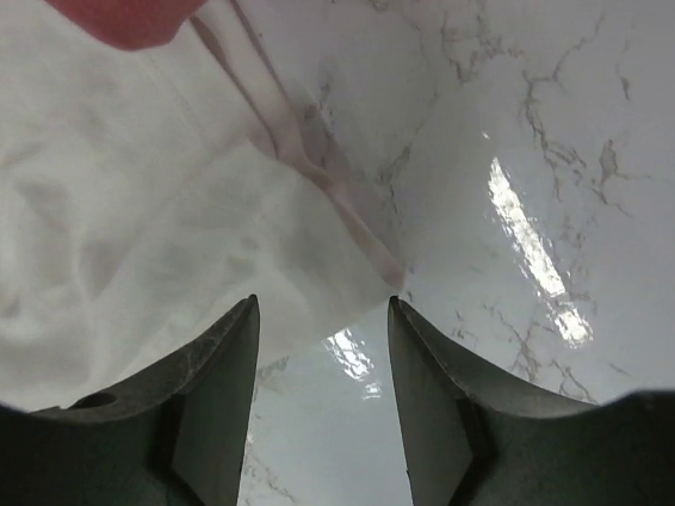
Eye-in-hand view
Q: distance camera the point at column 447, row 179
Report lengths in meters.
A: 0.155 meters
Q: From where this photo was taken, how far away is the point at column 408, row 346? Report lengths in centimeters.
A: 11.2 centimeters
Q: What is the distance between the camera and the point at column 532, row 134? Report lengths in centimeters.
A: 14.6 centimeters
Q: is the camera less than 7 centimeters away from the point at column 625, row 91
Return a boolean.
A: false
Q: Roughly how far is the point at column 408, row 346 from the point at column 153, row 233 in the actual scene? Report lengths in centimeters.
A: 10.4 centimeters
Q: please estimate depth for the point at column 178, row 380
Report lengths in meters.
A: 0.085 meters
